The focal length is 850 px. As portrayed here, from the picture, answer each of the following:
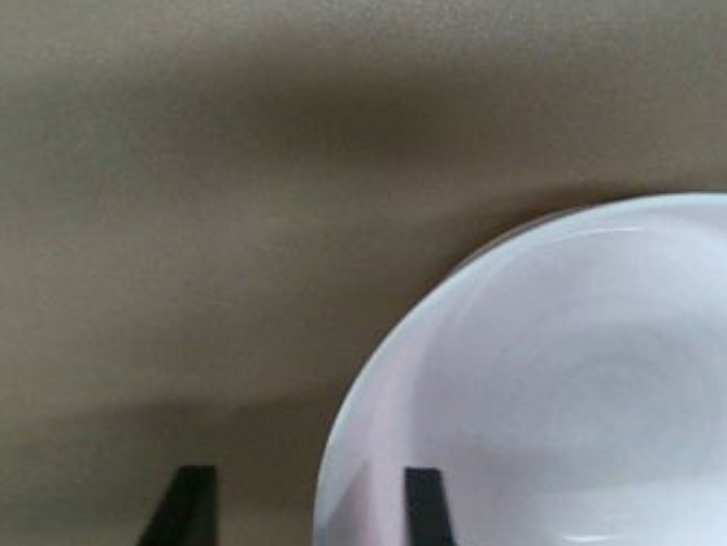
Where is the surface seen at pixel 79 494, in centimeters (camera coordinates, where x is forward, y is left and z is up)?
(19.6, 6.5, -5.0)

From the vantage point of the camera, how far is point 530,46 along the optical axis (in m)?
0.163

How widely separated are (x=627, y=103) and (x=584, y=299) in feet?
0.134

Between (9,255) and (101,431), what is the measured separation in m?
0.044

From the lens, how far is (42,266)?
0.180 m

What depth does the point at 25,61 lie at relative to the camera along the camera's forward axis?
0.550 feet

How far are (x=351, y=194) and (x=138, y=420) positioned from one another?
70mm

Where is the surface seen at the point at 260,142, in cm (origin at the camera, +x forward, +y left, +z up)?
(17.1, 2.1, 2.7)

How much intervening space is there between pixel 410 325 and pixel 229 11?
0.071 m

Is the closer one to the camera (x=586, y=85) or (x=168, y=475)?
(x=586, y=85)

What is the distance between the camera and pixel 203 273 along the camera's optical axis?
17.9cm

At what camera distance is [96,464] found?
194 millimetres

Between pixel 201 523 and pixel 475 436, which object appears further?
pixel 475 436

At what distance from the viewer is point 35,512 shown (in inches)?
7.79

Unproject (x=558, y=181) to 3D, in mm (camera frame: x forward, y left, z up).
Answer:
(171, -40, 19)

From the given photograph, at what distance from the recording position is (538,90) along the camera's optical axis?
0.166m

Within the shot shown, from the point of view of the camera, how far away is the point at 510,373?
182mm

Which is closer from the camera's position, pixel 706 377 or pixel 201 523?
pixel 201 523

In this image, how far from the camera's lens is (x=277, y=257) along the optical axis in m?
0.178

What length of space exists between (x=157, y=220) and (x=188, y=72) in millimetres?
32

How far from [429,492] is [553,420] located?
4.5 centimetres
